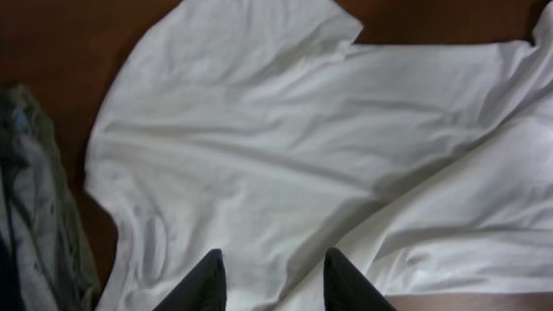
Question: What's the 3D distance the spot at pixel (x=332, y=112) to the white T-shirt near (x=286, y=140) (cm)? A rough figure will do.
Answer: roughly 6cm

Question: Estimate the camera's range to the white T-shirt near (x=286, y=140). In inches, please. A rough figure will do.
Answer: roughly 14in

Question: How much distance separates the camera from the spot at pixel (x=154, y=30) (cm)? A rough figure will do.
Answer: roughly 35cm

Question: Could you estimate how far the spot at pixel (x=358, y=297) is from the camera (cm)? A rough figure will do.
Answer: roughly 7cm

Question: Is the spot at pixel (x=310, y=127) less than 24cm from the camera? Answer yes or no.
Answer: no

